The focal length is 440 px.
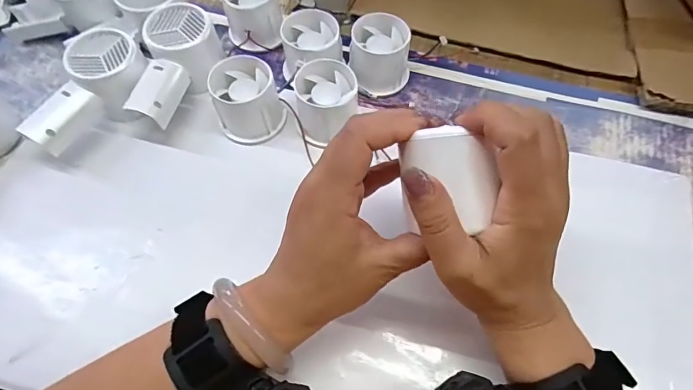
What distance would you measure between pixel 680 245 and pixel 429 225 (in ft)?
0.822

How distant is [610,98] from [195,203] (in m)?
0.390

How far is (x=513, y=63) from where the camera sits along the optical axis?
0.430 metres

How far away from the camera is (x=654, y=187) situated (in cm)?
35.2

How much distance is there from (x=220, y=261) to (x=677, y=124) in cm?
42.8

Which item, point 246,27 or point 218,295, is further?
point 246,27

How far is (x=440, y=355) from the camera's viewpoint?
1.005 feet

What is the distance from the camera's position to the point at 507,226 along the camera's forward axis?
0.711 ft

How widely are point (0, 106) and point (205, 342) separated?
0.282m

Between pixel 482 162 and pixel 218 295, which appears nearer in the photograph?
pixel 482 162

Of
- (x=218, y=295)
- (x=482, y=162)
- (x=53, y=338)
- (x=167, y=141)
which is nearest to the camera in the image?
(x=482, y=162)

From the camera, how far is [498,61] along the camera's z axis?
431mm

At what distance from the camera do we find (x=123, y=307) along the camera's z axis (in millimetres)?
339

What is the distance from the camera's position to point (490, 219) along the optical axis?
0.228 m

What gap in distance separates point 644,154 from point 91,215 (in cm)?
46.6

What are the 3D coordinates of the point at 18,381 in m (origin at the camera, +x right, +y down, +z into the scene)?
(-0.222, 0.127, 0.310)

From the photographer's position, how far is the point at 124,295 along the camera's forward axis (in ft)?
1.120

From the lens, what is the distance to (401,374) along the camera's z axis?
0.978ft

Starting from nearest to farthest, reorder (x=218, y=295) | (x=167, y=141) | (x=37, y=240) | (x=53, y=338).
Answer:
(x=218, y=295) → (x=53, y=338) → (x=37, y=240) → (x=167, y=141)

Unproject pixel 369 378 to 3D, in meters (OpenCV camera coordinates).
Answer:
(0.016, 0.126, 0.298)

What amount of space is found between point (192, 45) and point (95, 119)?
0.104m

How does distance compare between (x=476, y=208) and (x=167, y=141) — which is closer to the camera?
(x=476, y=208)

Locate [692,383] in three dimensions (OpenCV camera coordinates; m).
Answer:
(0.239, 0.129, 0.286)
